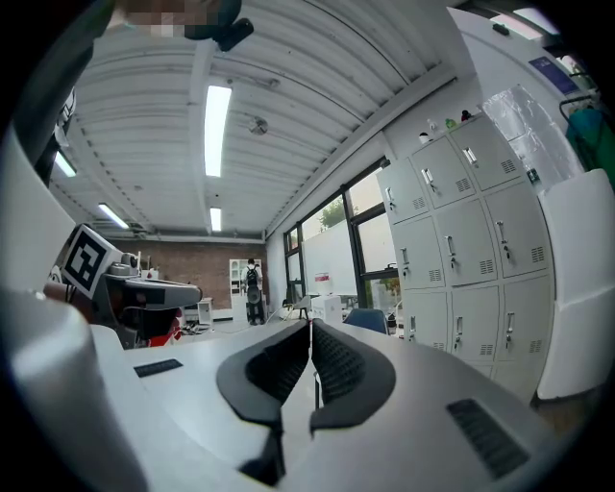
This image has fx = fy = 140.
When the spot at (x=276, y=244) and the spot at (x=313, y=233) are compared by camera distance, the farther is the spot at (x=276, y=244).
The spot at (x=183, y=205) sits 2.7 m from the camera.
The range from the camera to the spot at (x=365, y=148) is 1.7 m.
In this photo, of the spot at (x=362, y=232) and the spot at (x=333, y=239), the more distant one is the spot at (x=333, y=239).
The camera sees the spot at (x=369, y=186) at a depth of 2.0 m.
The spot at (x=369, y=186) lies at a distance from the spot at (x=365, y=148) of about 0.6 m.
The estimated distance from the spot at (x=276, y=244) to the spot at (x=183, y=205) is 2.7 m.
